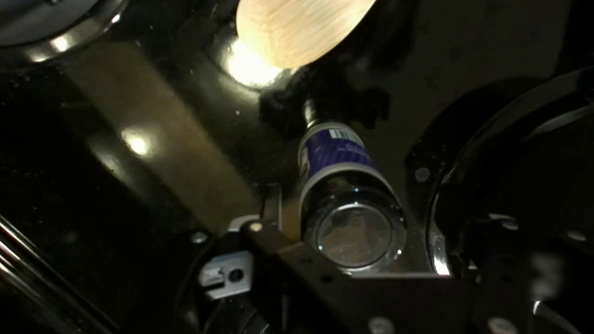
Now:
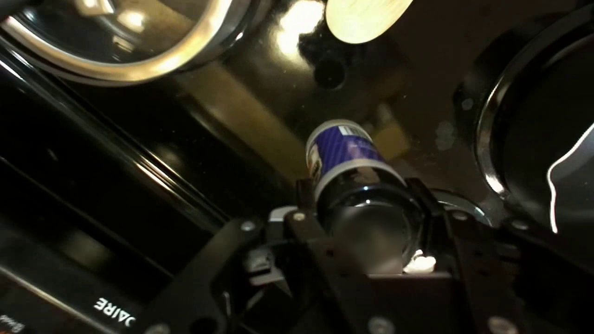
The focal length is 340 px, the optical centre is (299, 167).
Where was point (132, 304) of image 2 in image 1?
out of view
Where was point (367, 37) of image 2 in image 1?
[295, 62]
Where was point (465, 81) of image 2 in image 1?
[422, 144]
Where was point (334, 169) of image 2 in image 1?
moved
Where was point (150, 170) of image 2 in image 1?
out of view
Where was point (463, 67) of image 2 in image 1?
[421, 124]
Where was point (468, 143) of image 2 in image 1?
[419, 224]
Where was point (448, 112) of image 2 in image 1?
[397, 180]
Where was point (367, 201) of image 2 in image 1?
moved
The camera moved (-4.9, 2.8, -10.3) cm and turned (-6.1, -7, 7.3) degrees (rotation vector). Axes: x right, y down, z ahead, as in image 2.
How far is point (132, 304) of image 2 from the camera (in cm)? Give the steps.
In image 1: out of view, so can't triangulate
Estimated depth: about 29.4 cm
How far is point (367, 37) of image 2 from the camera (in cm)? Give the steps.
In image 1: (295, 62)
Lens distortion: small
With the camera's turn undone = (295, 62) rotated by (6.1, 7, -7.3) degrees = (321, 19)
Shift in x = 321 - 367 = -46 px
Pixels from centre = 321 - 299 = 22 px
Depth = (focal length * move right - pixels from centre * move ahead) / shift = (340 * (-4.9) - 22 * (-10.3)) / (-46) = (-1666 - (-226.6)) / (-46) = -1439.4 / (-46) = 31.3 cm
